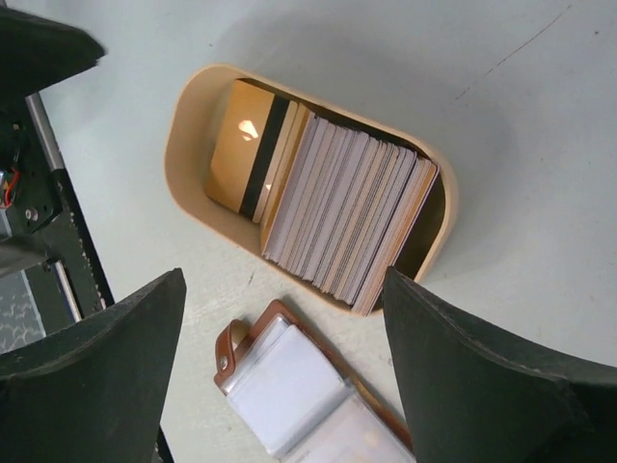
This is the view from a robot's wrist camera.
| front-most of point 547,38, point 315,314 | point 547,38 |
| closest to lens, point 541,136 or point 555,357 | point 555,357 |
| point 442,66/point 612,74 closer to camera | point 612,74 |
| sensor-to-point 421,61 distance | 238 millimetres |
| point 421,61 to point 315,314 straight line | 174 millimetres |
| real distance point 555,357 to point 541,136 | 171 millimetres |
